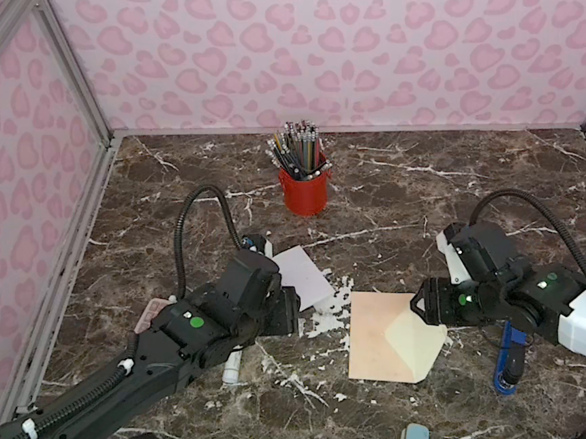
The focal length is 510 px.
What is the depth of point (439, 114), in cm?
124.1
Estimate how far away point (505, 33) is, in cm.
107.4
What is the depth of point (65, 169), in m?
1.115
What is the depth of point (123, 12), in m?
1.031
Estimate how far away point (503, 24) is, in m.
1.058
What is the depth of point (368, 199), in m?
1.107
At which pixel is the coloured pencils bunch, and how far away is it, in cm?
(298, 147), 99.2 cm
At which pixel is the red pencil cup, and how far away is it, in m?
(307, 198), 1.052 m
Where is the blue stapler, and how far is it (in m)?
(499, 363), 0.871 m
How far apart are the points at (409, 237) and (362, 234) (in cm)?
9.5
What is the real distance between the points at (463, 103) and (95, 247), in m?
0.881
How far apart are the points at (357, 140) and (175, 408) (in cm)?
68.2
